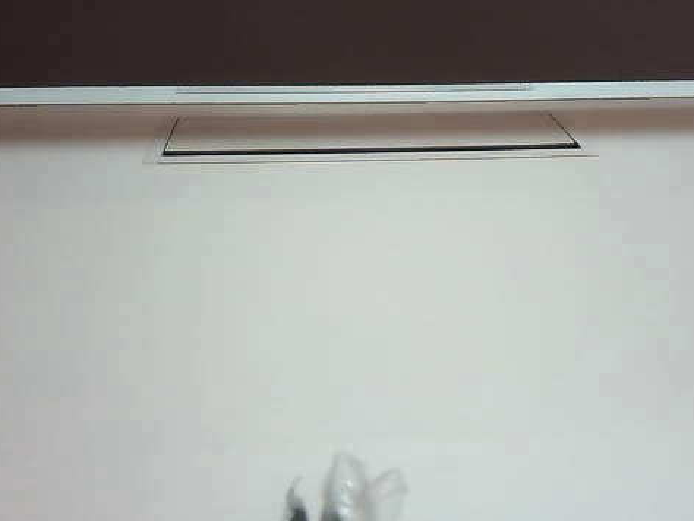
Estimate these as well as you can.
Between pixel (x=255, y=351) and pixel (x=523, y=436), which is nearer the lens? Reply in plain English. It's pixel (x=523, y=436).
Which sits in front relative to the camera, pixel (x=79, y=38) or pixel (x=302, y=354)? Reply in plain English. Pixel (x=302, y=354) is nearer the lens.
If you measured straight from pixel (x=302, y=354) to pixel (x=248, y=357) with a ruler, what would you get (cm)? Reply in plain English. The distance is about 2.9 centimetres.
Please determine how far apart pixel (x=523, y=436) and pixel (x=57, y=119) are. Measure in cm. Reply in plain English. Just about 55.7 centimetres.
